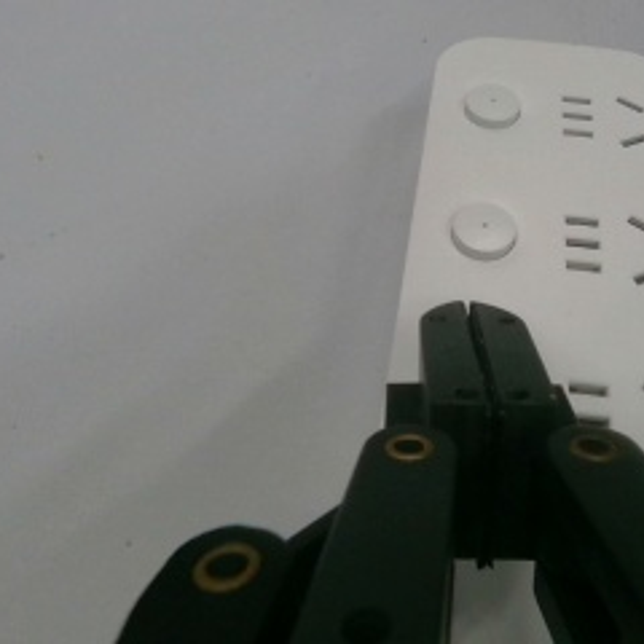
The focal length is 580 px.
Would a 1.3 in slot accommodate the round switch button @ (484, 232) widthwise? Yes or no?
Yes
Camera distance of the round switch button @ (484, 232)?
About 12.7 cm
